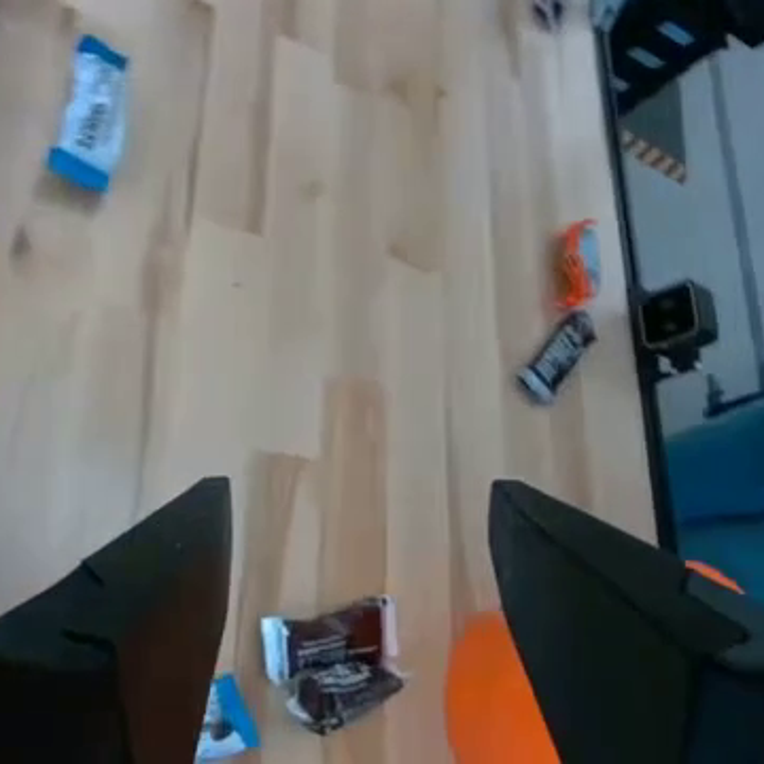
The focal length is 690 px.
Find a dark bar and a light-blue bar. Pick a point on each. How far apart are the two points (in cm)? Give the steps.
Dark bar: pixel (332, 648), depth: about 34.1 cm
Light-blue bar: pixel (90, 141), depth: about 35.0 cm
Difference in the image plane: about 28.4 cm
Depth difference = 35.0 - 34.1 = 0.9 cm
Straight-line distance = sqrt(difference in the image plane^2 + depth difference^2) = sqrt(28.4^2 + 0.9^2) = 28.4 cm
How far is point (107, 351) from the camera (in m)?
0.34
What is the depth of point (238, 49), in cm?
43.4
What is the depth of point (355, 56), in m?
0.48
